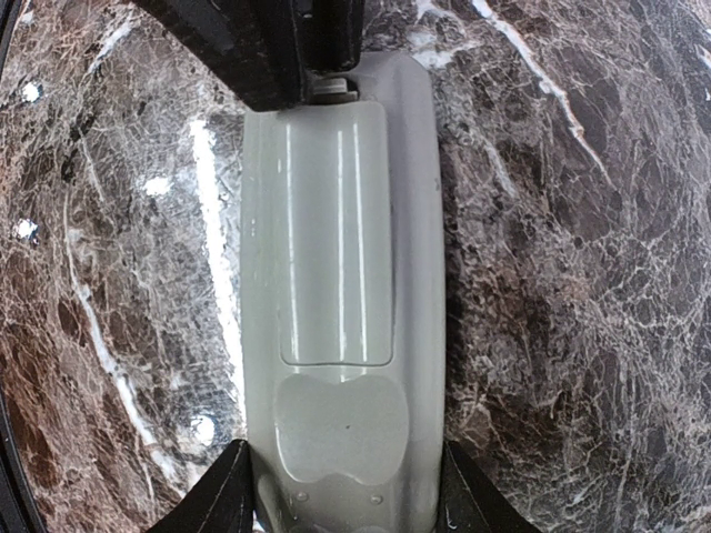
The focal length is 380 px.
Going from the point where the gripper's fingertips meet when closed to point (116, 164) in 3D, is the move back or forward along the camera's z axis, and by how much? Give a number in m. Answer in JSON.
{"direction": "forward", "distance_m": 0.018}

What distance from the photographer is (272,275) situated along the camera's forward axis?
3.17 inches

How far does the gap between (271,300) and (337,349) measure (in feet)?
0.058

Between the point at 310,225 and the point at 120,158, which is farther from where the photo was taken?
the point at 120,158

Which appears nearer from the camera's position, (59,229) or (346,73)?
(346,73)

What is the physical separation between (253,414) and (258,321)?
0.023m

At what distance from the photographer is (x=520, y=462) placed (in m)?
0.094

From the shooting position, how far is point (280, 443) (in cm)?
7.9

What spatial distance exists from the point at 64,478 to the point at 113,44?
174 millimetres

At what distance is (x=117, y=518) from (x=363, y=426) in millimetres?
109

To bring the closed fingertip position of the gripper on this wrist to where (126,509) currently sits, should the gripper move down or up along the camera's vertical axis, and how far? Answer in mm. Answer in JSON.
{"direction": "down", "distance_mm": 35}

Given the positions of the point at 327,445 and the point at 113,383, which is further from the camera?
the point at 113,383

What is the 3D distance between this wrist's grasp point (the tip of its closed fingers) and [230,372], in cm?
4.1

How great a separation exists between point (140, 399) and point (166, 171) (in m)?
0.073

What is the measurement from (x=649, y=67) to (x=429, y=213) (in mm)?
116

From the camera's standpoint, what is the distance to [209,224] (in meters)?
0.107

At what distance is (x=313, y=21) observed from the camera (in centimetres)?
6.0

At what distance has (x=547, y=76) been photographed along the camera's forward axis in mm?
101

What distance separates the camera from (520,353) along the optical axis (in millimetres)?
97

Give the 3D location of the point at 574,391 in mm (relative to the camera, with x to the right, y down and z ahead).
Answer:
(67, 36, 94)

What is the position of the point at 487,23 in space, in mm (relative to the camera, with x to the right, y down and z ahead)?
(48, -82, 104)

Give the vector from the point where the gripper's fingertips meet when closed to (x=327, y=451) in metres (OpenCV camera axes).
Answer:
(-0.004, -0.011, -0.016)

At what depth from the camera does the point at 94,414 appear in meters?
0.106

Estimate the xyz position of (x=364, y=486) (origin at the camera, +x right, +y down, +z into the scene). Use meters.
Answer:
(0.004, 0.049, 0.076)

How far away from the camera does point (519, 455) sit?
0.309 ft
